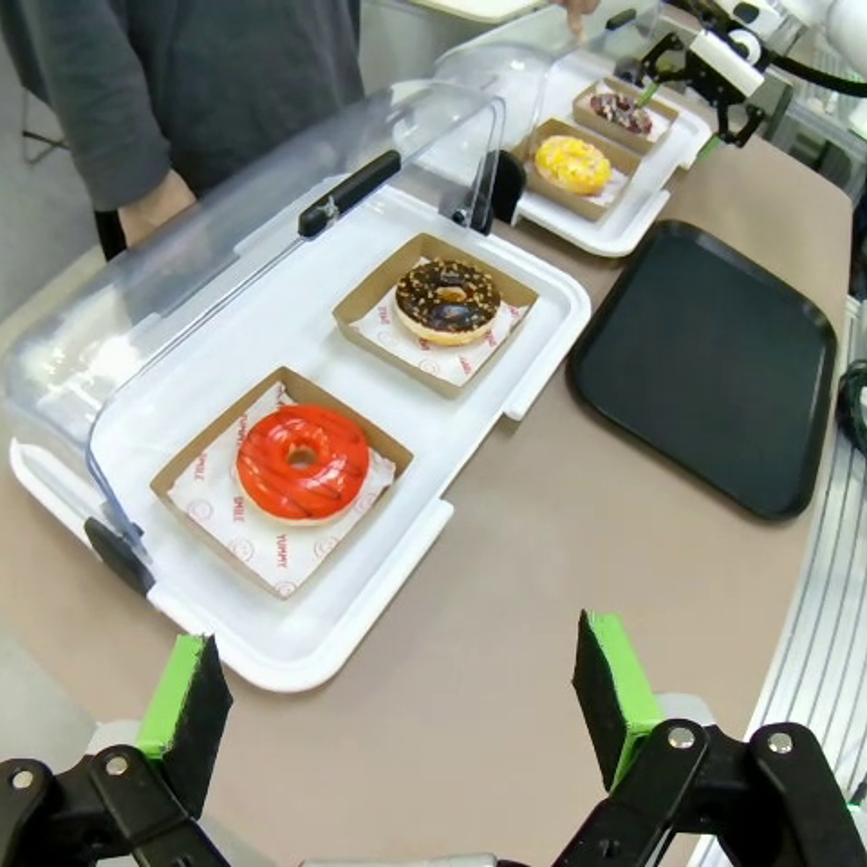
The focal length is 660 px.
(1) As a shutter curtain closes across the frame starting from the right, which is hidden last, the red donut seen at (304, 459) or the yellow donut seen at (573, 163)? Return JSON.
Solution: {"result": "the red donut"}
(2) If this photo were rotated 90 degrees clockwise, would the yellow donut seen at (573, 163) end up above or below the red donut seen at (304, 459)? Return JSON.
Solution: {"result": "below"}
(3) Suppose a sheet of paper hides the photo's left half. Would most of the white tray seen at (293, 642) be hidden? Return JSON.
Solution: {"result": "yes"}
